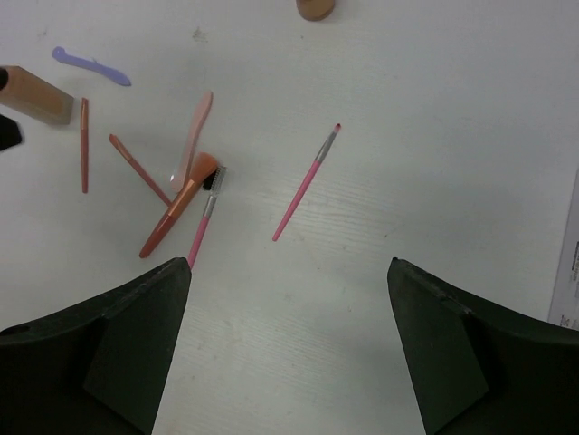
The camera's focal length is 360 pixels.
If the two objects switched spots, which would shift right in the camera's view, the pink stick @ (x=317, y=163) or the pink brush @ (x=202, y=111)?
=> the pink brush
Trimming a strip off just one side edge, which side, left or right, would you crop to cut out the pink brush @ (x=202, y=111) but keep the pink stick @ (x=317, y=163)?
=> left
